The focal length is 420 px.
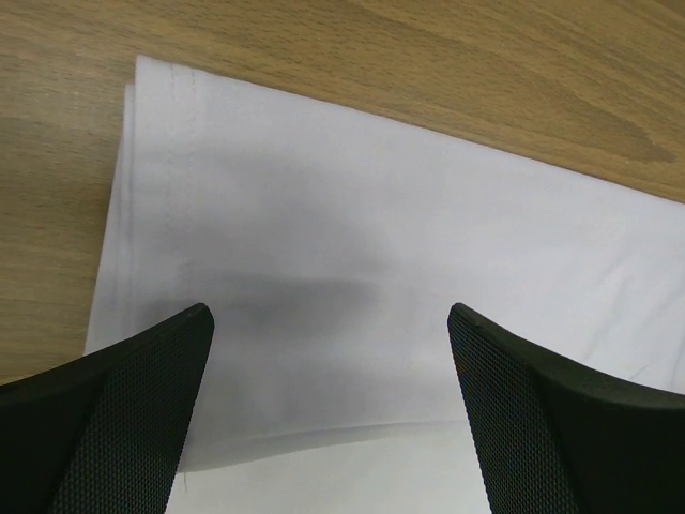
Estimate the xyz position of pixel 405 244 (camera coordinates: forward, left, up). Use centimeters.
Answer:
(18.0, -2.6, 0.7)

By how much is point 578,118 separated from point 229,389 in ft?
0.66

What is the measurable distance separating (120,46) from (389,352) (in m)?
0.15

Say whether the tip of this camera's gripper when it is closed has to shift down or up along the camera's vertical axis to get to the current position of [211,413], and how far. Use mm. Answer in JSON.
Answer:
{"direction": "down", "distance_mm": 42}

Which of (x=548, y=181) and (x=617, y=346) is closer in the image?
(x=548, y=181)

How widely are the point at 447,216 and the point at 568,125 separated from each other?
0.08m

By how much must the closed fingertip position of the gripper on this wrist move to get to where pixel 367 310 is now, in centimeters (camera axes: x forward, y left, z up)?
(3.1, -1.6, -0.2)

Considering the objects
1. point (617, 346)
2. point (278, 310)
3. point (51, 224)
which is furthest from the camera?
point (617, 346)

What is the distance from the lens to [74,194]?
13.6 cm

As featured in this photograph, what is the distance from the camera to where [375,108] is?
0.16m

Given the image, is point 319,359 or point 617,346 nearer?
point 319,359

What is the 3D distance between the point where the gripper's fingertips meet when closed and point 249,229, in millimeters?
43

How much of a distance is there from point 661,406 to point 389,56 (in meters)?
0.15

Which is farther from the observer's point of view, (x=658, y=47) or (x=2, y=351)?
(x=658, y=47)

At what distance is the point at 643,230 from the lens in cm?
22.6

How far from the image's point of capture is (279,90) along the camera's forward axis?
15.1 centimetres

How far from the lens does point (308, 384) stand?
0.18m

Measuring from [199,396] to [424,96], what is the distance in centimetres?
14.9

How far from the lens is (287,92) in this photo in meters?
0.15

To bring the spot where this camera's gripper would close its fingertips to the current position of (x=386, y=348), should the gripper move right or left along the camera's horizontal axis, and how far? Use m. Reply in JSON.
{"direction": "right", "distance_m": 0.025}

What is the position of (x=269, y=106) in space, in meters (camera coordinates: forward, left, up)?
(0.151, 0.027, 0.056)

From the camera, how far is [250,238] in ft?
0.52

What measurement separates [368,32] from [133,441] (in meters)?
0.15

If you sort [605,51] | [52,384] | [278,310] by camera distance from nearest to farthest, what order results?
[52,384]
[278,310]
[605,51]

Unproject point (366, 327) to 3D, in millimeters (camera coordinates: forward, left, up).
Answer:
(181, -9, -28)

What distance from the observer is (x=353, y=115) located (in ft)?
0.53

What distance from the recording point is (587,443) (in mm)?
65
